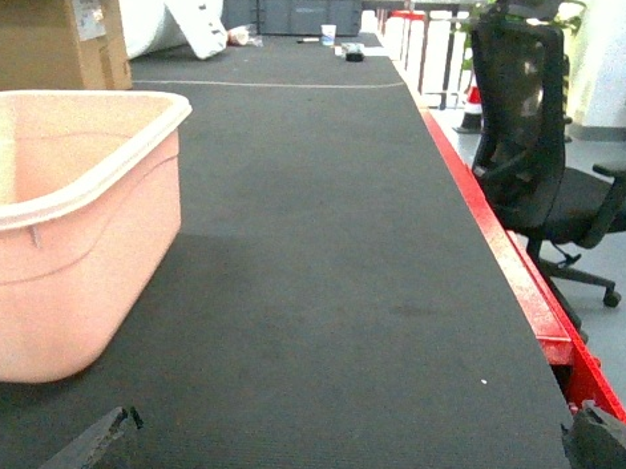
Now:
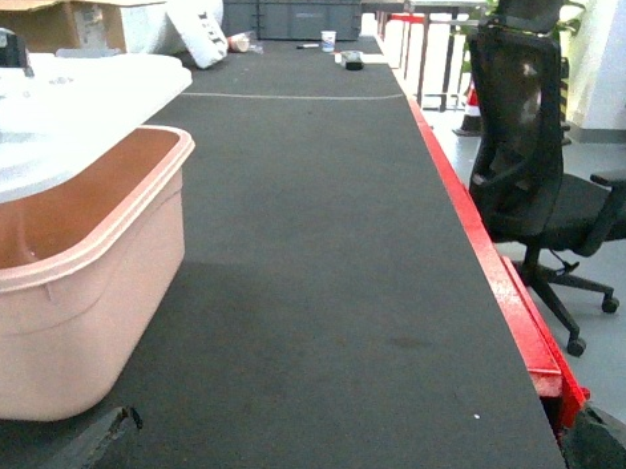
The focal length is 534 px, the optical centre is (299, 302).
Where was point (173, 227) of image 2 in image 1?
[169, 194]
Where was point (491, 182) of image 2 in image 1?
[492, 173]
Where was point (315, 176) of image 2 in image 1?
[315, 156]
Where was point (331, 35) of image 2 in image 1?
[331, 29]
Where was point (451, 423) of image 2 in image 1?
[457, 388]
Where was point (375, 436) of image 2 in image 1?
[378, 401]
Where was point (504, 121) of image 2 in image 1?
[505, 113]
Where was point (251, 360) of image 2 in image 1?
[249, 328]
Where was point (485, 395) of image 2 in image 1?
[493, 361]
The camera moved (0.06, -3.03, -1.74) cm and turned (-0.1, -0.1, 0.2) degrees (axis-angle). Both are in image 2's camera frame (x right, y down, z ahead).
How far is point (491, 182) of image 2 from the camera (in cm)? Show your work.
In image 1: (492, 173)
Lens distortion: small
Corrected for the turn = (492, 173) rotated by (0.1, 0.1, -0.2) degrees = (493, 171)
Parallax in y = 171 - 182 = -11 px
Pixels from centre = 171 - 302 = -131 px
Depth = (focal length · move down - pixels from centre · move ahead) / parallax = (534 · (-3.03) - (-131) · (-1.74)) / (-11) = (-1618.02 - 227.94) / (-11) = -1845.96 / (-11) = 167.8 cm
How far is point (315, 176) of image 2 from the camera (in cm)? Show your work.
In image 1: (315, 156)
Lens distortion: small
Corrected for the turn = (315, 156) rotated by (0.1, 0.1, -0.2) degrees = (315, 155)
Parallax in y = 155 - 176 = -21 px
Pixels from centre = 155 - 302 = -147 px
Depth = (focal length · move down - pixels from centre · move ahead) / parallax = (534 · (-3.03) - (-147) · (-1.74)) / (-21) = (-1618.02 - 255.78) / (-21) = -1873.8 / (-21) = 89.2 cm
